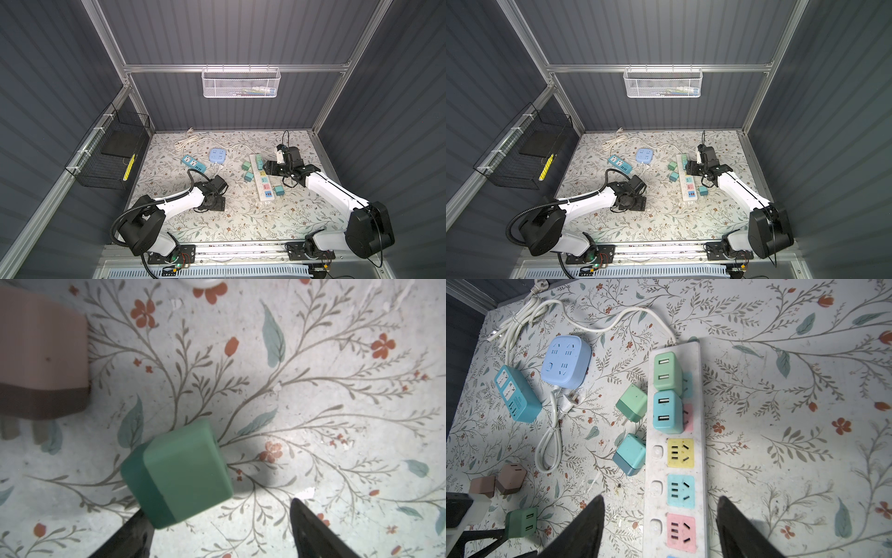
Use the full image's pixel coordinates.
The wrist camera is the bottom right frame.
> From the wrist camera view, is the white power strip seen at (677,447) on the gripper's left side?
Nope.
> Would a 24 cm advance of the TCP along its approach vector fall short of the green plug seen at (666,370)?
Nope.
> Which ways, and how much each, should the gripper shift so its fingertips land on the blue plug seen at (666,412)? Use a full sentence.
For the tool tip to get to the blue plug seen at (666,412), move it 1 cm right, 2 cm up and 9 cm forward.
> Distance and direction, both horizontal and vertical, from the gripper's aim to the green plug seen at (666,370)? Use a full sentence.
The horizontal and vertical correction to target the green plug seen at (666,370) is 1 cm right and 5 cm up.
